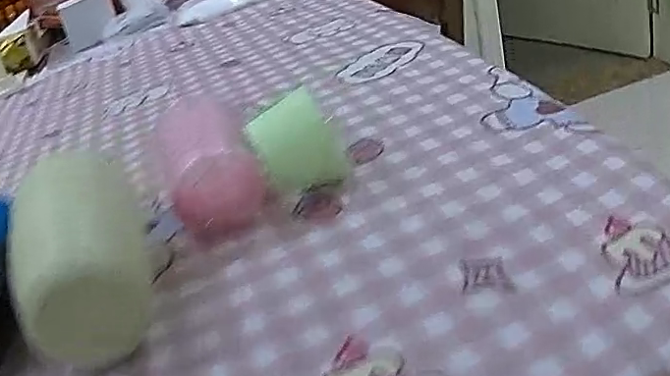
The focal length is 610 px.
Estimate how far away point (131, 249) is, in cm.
26.9
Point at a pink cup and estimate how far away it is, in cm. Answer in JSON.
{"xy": [209, 171], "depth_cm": 33.0}
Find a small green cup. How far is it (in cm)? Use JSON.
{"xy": [299, 140], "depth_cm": 34.0}
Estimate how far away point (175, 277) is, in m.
0.330
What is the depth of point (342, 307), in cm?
28.1
